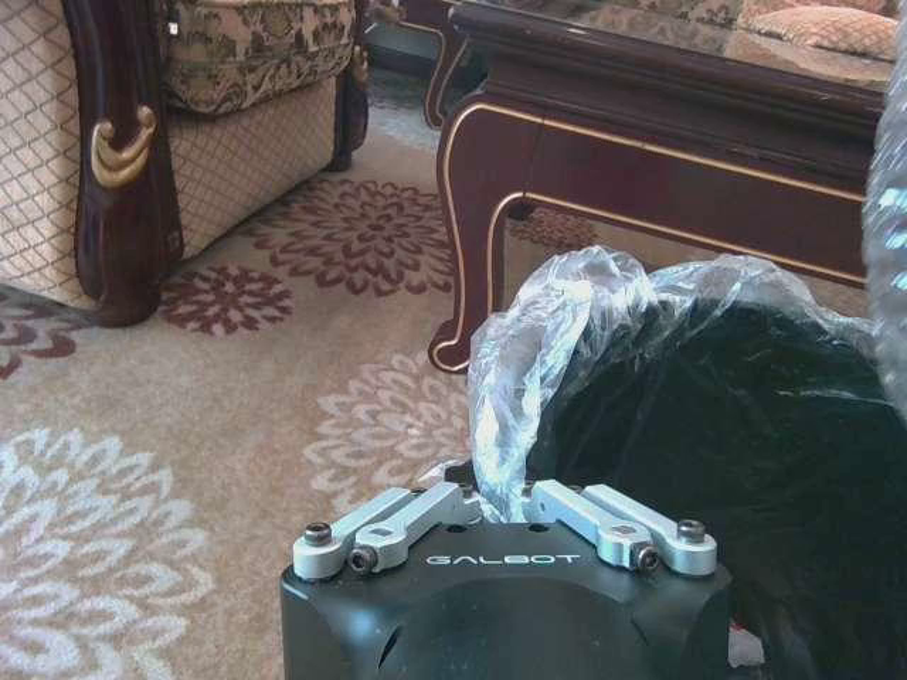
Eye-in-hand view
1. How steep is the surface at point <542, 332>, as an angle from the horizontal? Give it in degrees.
roughly 17°
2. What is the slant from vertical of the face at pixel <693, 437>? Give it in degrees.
roughly 27°
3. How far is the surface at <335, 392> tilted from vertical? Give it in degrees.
roughly 90°
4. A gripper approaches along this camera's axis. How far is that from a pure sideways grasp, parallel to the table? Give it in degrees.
roughly 35°
